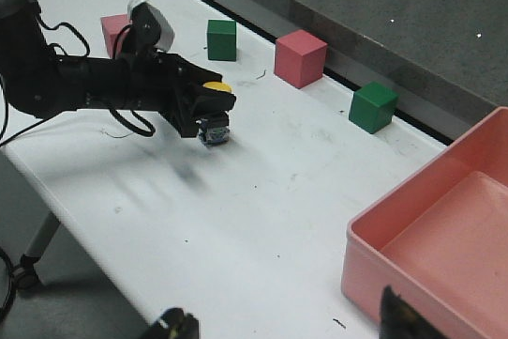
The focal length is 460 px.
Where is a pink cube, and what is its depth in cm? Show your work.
Position in the image: (300, 58)
Edge pixels: (298, 87), (302, 30)
Size in the image = sqrt((302 - 298)**2 + (87 - 30)**2) = 57 px
True size ~ 9.2 cm
Depth = focal length * true size / size in the image = 460 * 9.2 / 57 = 74.2 cm
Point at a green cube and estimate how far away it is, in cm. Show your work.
Position in the image: (375, 100)
Edge pixels: (362, 127), (382, 86)
Size in the image = sqrt((382 - 362)**2 + (127 - 86)**2) = 46 px
True size ~ 6.5 cm
Depth = focal length * true size / size in the image = 460 * 6.5 / 46 = 65.0 cm
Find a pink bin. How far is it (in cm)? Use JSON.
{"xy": [474, 240], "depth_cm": 55.8}
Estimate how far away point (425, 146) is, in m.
0.677
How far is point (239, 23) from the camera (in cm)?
87.7
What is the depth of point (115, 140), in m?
0.631
